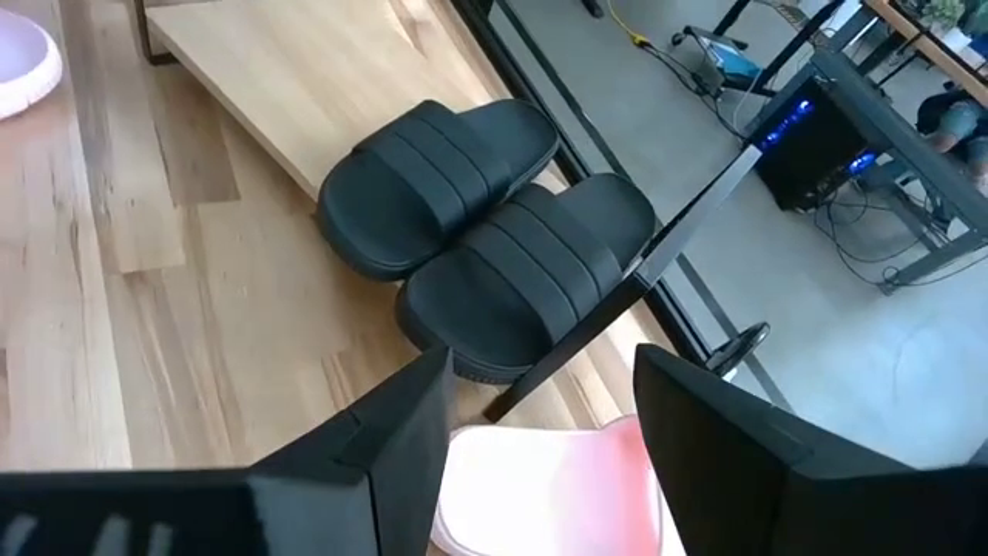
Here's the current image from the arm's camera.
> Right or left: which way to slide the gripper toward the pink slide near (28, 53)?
From what I can see, left.
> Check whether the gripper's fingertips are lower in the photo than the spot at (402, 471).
No.
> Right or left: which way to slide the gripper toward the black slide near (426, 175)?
From what I can see, left.
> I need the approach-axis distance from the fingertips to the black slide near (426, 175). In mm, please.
Roughly 234 millimeters ahead of the tips.
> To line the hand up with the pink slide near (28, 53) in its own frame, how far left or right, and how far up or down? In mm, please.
You'd move 331 millimeters to the left and 81 millimeters up.
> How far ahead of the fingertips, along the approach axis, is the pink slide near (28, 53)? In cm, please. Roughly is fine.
27 centimeters from the fingertips.
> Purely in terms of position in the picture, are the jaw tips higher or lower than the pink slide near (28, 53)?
The jaw tips are lower in the picture.
